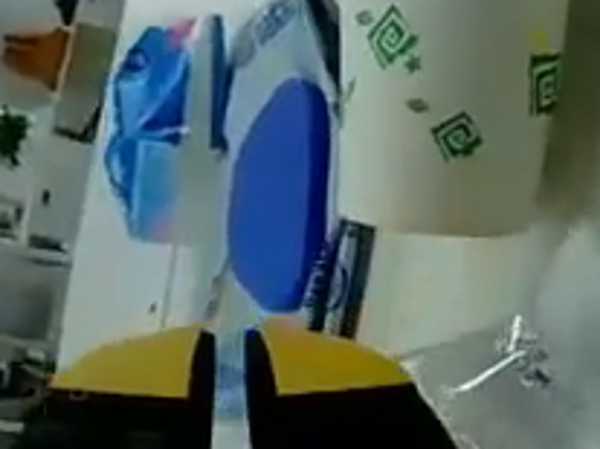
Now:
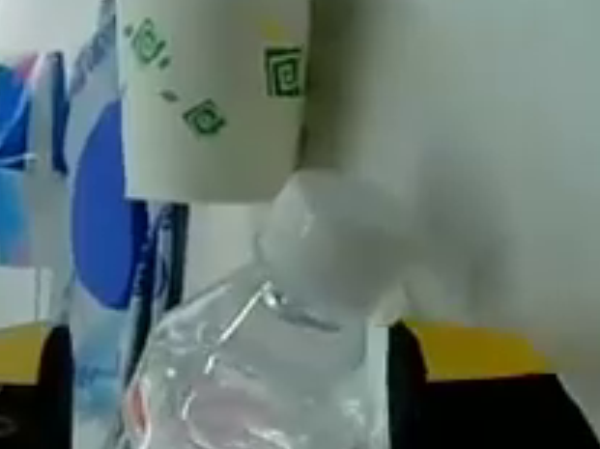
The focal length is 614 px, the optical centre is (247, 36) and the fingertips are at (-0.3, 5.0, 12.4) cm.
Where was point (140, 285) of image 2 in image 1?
[313, 294]
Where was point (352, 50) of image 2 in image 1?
out of view
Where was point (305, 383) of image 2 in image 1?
[541, 439]
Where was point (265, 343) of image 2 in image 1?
[505, 399]
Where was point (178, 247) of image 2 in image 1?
[362, 256]
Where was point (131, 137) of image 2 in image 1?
[357, 146]
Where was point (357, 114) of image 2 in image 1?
out of view
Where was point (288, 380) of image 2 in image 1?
[526, 436]
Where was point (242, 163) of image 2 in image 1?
[491, 190]
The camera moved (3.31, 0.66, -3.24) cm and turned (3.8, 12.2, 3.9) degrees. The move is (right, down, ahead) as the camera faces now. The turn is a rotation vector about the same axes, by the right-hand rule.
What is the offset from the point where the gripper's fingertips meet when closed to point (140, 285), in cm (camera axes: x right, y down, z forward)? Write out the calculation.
Same point in image 1: (313, 294)
Lens distortion: too large to triangulate
Depth by eye ≈ 25.7 cm
Right of the camera ≈ -4.8 cm
Down from the camera ≈ 11.2 cm
Offset = (right, down, depth) - fingertips = (-4.8, 11.2, 25.7) - (-0.3, 5.0, 12.4) = (-4.5, 6.2, 13.3) cm
Between the fingers? no
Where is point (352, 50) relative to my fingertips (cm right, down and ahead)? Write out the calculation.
Same point in image 1: out of view, so can't triangulate
Depth by eye ≈ 20.0 cm
Right of the camera = (x - centre x) × depth / focal length = (352 - 247) × 20.0 / 614 = 3.4 cm
Down from the camera = (y - centre y) × depth / focal length = (50 - 36) × 20.0 / 614 = 0.5 cm
Offset = (right, down, depth) - fingertips = (3.4, 0.5, 20.0) - (-0.3, 5.0, 12.4) = (3.7, -4.5, 7.6) cm
Between the fingers? no
